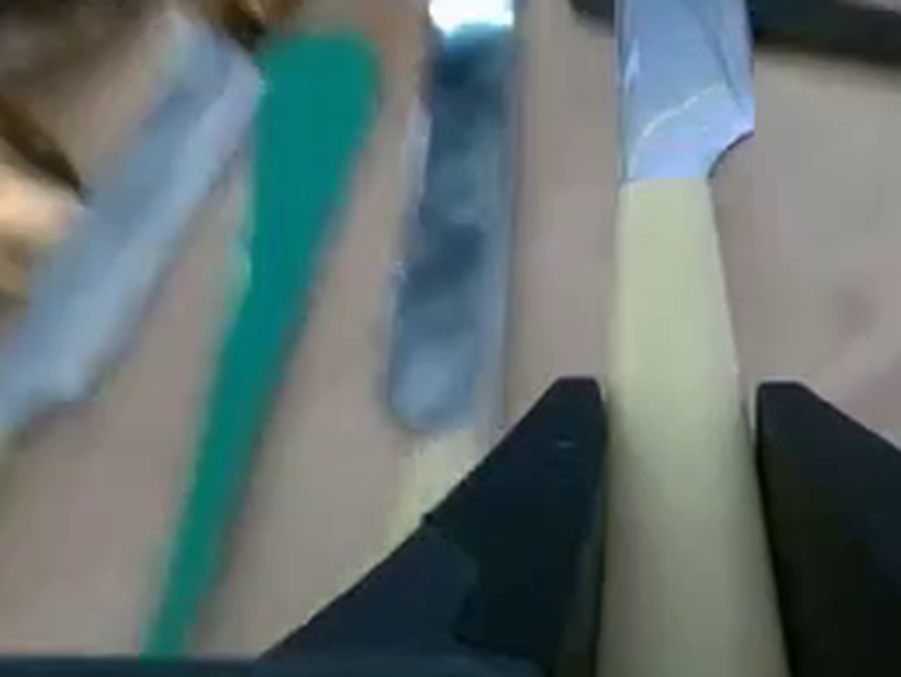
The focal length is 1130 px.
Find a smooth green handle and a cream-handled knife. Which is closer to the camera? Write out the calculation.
Smooth green handle: pixel (316, 109), depth: about 18.2 cm
Cream-handled knife: pixel (448, 294), depth: about 15.8 cm
Comparison: 15.8 < 18.2
Closer to the camera: cream-handled knife
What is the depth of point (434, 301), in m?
0.16
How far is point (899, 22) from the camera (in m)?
0.17
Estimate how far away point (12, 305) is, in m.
0.17
